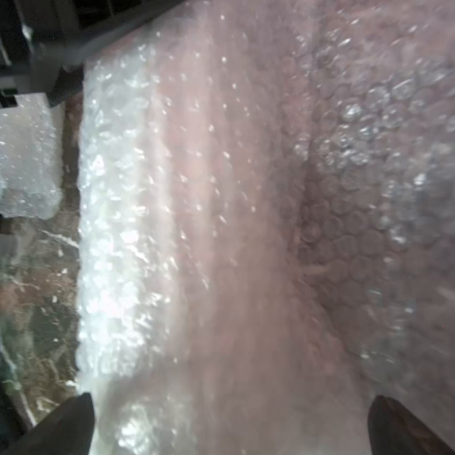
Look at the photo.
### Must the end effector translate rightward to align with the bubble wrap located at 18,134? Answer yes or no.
no

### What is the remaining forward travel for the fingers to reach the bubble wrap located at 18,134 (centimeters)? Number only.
21.0

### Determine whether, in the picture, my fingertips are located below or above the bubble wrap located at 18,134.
below

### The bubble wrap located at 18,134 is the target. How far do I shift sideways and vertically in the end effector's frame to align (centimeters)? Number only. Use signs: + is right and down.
-19.0, -5.0

